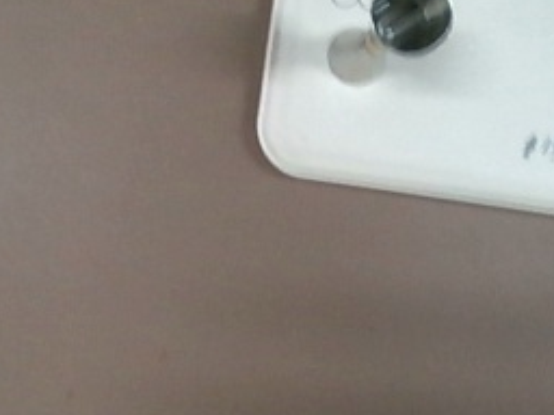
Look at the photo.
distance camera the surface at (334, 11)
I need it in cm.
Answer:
58.9 centimetres
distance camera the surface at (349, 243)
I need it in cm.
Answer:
59.0 centimetres
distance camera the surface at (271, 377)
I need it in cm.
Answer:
57.9 centimetres
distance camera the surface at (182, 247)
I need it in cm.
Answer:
57.1 centimetres
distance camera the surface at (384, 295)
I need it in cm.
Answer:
59.3 centimetres
